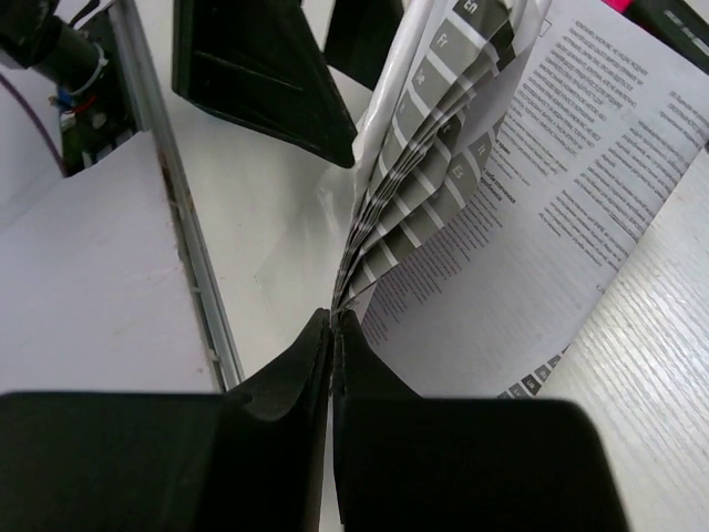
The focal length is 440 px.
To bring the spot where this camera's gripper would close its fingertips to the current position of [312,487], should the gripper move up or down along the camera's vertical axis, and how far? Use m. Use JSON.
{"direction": "down", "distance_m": 0.019}

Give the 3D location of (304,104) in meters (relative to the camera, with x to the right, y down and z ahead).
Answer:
(-0.022, -0.071, 0.183)

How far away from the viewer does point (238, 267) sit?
348 mm

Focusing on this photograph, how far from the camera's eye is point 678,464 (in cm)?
20.8

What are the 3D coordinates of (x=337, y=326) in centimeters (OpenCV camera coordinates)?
(-0.5, 1.6, 12.8)

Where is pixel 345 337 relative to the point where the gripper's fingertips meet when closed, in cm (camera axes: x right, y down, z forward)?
(0.4, 0.1, -3.4)

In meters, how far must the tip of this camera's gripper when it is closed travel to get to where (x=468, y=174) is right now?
0.06

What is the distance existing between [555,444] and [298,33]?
0.18 metres

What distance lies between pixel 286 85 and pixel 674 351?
230mm

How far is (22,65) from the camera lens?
43.2 centimetres

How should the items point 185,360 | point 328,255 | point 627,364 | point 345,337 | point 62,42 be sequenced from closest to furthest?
point 345,337
point 627,364
point 328,255
point 185,360
point 62,42

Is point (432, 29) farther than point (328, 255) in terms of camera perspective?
No

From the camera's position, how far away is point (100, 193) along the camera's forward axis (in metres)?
0.44

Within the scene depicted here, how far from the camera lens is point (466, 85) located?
110mm

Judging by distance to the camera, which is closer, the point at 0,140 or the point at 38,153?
the point at 38,153

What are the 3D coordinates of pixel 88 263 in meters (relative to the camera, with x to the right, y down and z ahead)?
(-0.261, -0.009, 0.421)

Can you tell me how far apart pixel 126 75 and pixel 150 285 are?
10.44 inches

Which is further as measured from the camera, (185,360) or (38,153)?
(38,153)

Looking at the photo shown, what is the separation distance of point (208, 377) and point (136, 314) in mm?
102

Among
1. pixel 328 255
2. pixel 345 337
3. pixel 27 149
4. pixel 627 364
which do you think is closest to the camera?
pixel 345 337

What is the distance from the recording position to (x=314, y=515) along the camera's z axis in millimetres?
81

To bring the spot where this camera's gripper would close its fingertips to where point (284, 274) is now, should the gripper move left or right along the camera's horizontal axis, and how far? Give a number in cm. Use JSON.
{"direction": "left", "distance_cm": 4.7}

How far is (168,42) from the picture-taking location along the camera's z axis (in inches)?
18.49

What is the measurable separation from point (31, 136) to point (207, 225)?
1.097 ft

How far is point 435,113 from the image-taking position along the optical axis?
0.11m

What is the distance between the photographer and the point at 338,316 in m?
0.14

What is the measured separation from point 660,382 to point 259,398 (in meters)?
0.23
